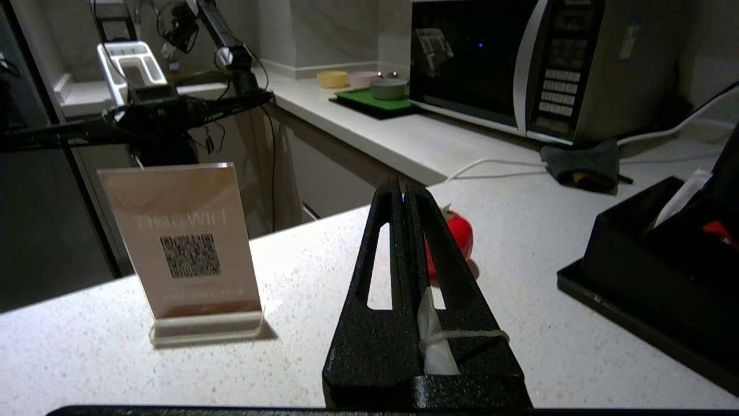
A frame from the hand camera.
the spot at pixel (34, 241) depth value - 1.294 meters
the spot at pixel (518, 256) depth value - 0.435 meters
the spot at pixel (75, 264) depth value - 1.387 meters
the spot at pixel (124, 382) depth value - 0.294 meters
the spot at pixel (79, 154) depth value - 1.286 meters
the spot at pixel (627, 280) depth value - 0.328 meters
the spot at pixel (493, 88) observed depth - 0.754 meters
